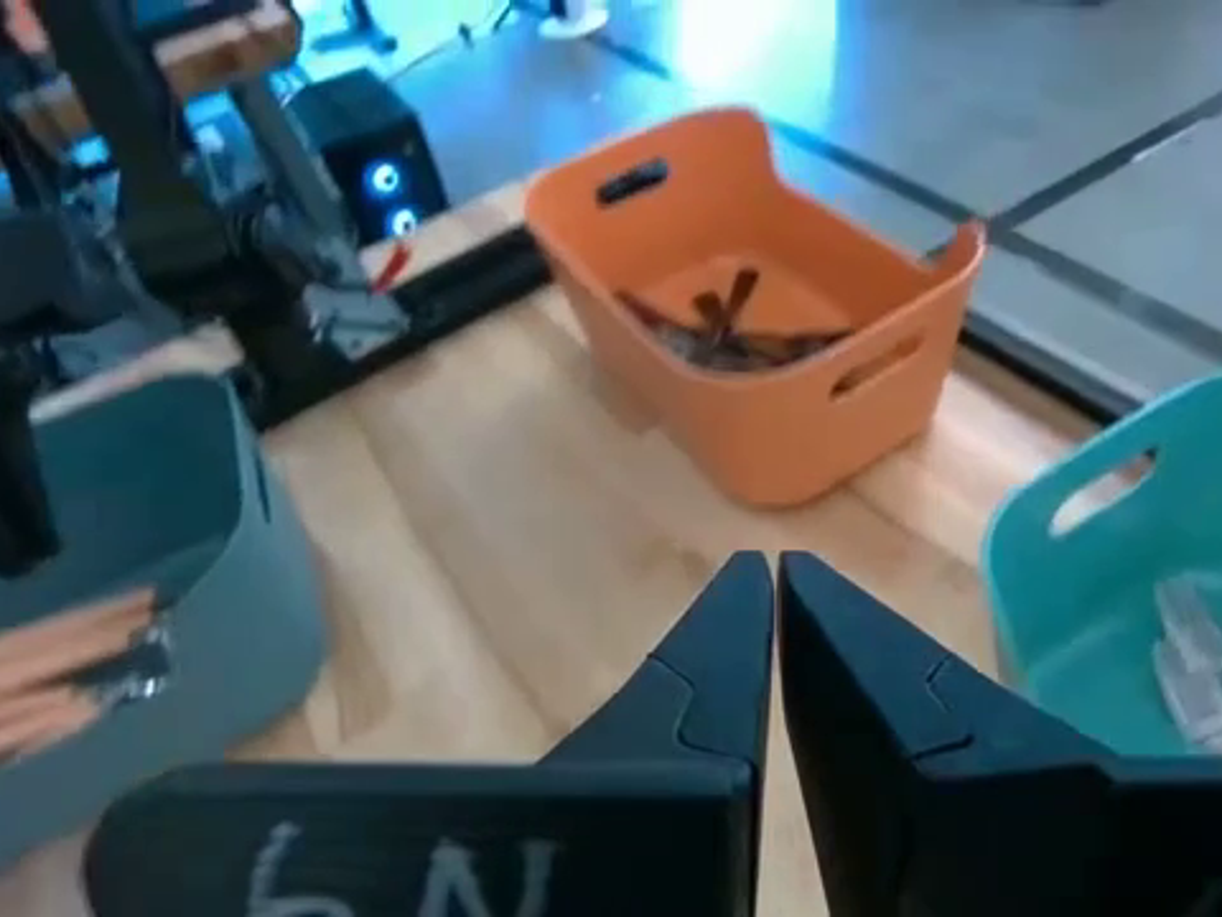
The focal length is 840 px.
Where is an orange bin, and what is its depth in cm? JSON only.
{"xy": [670, 212], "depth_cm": 61.3}
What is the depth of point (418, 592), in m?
0.480
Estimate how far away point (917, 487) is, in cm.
47.5
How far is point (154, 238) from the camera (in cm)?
50.3
